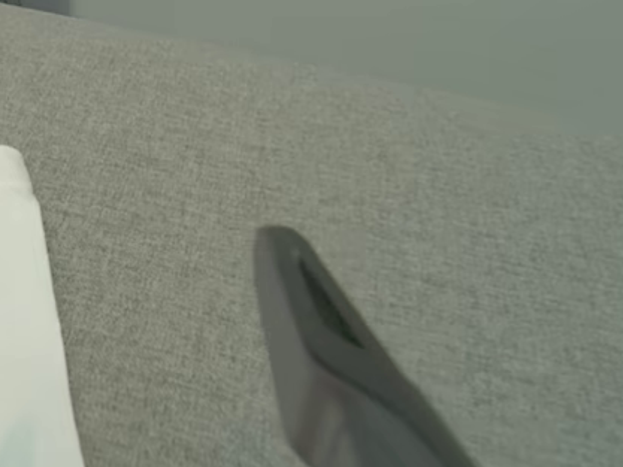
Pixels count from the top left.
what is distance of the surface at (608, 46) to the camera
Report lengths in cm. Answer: 59.1
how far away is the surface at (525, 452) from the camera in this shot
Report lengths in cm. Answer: 19.7
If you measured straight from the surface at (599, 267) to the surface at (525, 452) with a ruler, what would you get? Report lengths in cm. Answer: 7.3
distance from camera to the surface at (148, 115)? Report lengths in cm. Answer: 23.5
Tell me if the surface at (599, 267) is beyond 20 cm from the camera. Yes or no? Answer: yes
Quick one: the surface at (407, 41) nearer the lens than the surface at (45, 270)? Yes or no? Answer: no
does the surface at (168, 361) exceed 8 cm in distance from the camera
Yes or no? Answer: yes
